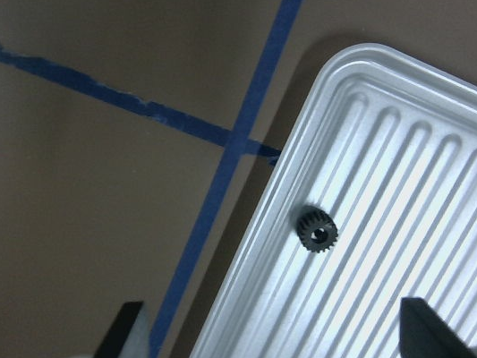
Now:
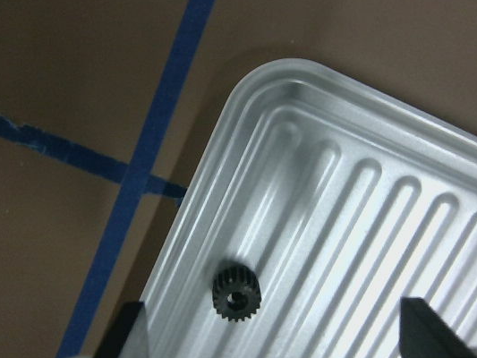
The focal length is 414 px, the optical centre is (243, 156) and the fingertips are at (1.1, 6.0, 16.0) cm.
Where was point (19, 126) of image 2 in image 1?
[146, 102]
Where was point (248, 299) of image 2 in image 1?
[328, 234]
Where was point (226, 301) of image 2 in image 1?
[311, 236]
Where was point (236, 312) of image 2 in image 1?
[319, 245]
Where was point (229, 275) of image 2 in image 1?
[312, 216]
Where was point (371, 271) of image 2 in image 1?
[421, 211]
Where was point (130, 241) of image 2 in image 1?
[231, 192]
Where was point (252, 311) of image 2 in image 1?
[330, 244]
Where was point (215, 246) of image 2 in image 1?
[298, 195]
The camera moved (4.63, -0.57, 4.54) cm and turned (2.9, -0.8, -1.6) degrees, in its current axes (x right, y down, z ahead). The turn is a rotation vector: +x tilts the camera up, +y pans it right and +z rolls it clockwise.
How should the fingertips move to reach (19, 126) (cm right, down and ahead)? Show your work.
Same point in image 1: (146, 102)
Lens distortion: small
Without the rotation = (146, 102) rotated by (-2.9, 0.8, 1.6) degrees = (154, 121)
Disparity in x = 154 - 19 = 135 px
Pixels from centre = 154 - 243 = -89 px
Depth = (focal length * move right - pixels from centre * move ahead) / disparity = (414 * 4.63 - (-89) * 4.54) / 135 = (1916.82 - (-404.06)) / 135 = 2320.88 / 135 = 17.2 cm
Right of the camera = (x - centre x) * depth / focal length = (19 - 243) * 17.2 / 414 = -9.3 cm
Down from the camera = (y - centre y) * depth / focal length = (126 - 156) * 17.2 / 414 = -1.2 cm
Offset = (right, down, depth) - fingertips = (-9.3, -1.2, 17.2) - (1.1, 6.0, 16.0) = (-10.4, -7.2, 1.2) cm
Would closing now pinch that exact spot? no
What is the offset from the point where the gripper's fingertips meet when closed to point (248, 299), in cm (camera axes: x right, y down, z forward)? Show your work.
Same point in image 1: (328, 234)
Lens distortion: small
Without the rotation = (328, 234) rotated by (-2.9, 0.8, 1.6) degrees = (332, 259)
Disparity in x = 332 - 248 = 84 px
Pixels from centre = 332 - 243 = 89 px
Depth = (focal length * move right - pixels from centre * move ahead) / disparity = (414 * 4.63 - 89 * 4.54) / 84 = (1916.82 - 404.06) / 84 = 1512.76 / 84 = 18.0 cm
Right of the camera = (x - centre x) * depth / focal length = (248 - 243) * 18.0 / 414 = 0.2 cm
Down from the camera = (y - centre y) * depth / focal length = (299 - 156) * 18.0 / 414 = 6.2 cm
Offset = (right, down, depth) - fingertips = (0.2, 6.2, 18.0) - (1.1, 6.0, 16.0) = (-0.9, 0.2, 2.0) cm
Would closing now pinch that exact spot? no
